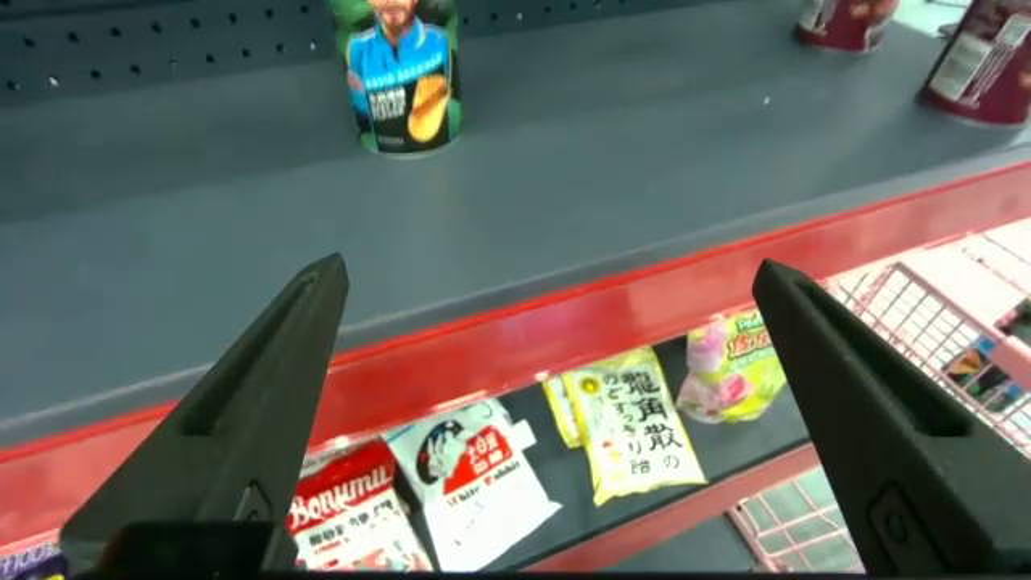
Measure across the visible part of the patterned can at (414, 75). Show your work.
Actual span ≈ 6.1 cm
Edges: (346, 78), (457, 74)
Apparent span = √((457 − 346)² + (78 − 74)²) = 111 px
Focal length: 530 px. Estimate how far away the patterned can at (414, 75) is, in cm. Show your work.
Depth = focal length × actual span ÷ apparent span = 530 × 6.1 ÷ 111 = 29.1 cm
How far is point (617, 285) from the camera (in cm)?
24.7
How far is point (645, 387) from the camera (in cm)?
66.4
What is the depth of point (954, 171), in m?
0.305
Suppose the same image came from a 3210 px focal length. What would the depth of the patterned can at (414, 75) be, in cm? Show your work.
Depth = focal length × actual span ÷ apparent span = 3210 × 6.1 ÷ 111 = 176.4 cm
